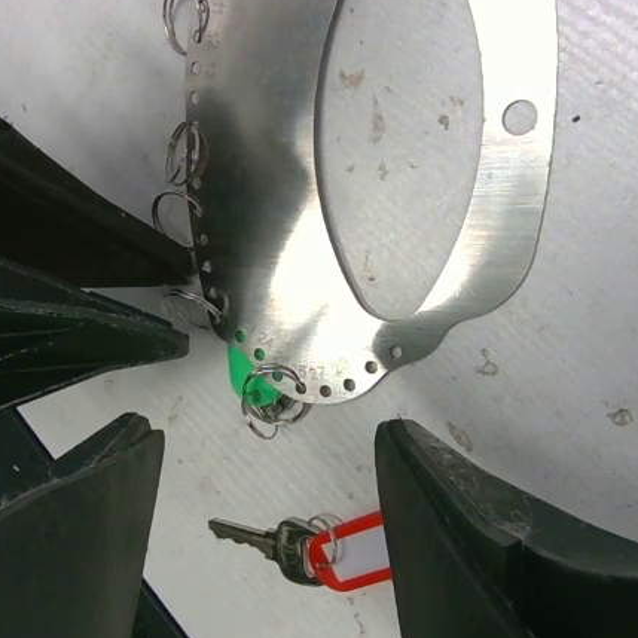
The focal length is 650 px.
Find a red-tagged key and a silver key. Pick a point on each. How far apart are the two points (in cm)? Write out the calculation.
Red-tagged key: pixel (359, 570), depth ≈ 22.0 cm
Silver key: pixel (280, 542), depth ≈ 23.7 cm
Gap across the image ≈ 2.7 cm
Depth gap = 23.7 - 22.0 = 1.7 cm
Distance = √(gap across the image² + depth gap²) = √(2.7² + 1.7²) = 3.2 cm
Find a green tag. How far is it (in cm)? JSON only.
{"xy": [262, 393], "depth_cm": 23.3}
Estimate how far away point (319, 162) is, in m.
0.207
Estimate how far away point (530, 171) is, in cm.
17.3
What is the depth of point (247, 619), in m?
0.256
